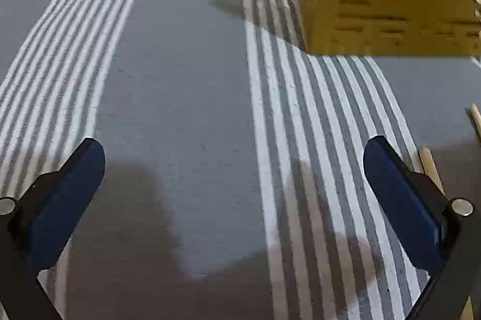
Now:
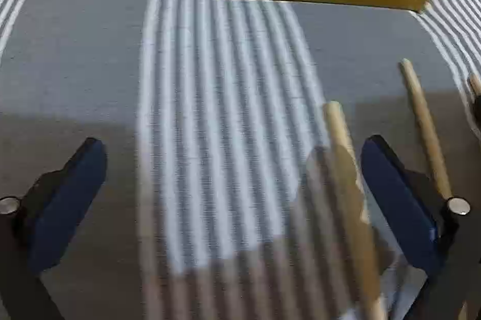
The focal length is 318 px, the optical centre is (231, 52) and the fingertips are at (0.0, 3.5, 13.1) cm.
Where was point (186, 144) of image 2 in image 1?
[305, 196]
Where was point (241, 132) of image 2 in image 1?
[352, 182]
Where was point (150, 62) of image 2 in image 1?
[263, 120]
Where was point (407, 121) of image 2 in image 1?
out of view
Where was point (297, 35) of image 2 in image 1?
[385, 89]
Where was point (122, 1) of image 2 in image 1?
[222, 60]
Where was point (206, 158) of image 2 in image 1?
[324, 208]
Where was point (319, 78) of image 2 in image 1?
[408, 128]
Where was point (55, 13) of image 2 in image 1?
[154, 70]
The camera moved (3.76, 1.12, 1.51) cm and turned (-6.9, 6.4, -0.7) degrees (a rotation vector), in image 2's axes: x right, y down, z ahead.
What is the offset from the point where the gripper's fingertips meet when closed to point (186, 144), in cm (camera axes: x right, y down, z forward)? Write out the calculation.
Same point in image 1: (305, 196)
Lens distortion: too large to triangulate
Depth: about 12.9 cm
Right of the camera: about -1.9 cm
Down from the camera: about 3.9 cm
From the fingertips = (right, down, depth) - fingertips = (-1.9, 3.9, 12.9) - (0.0, 3.5, 13.1) = (-1.9, 0.4, -0.2) cm
Between the fingers? yes
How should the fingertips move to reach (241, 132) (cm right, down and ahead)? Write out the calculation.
Same point in image 1: (352, 182)
Lens distortion: too large to triangulate
Depth: about 13.4 cm
Right of the camera = (x - centre x) * depth / focal length = (241 - 231) * 13.4 / 318 = 0.4 cm
Down from the camera = (y - centre y) * depth / focal length = (132 - 52) * 13.4 / 318 = 3.4 cm
From the fingertips = (right, down, depth) - fingertips = (0.4, 3.4, 13.4) - (0.0, 3.5, 13.1) = (0.4, -0.1, 0.3) cm
Between the fingers? yes
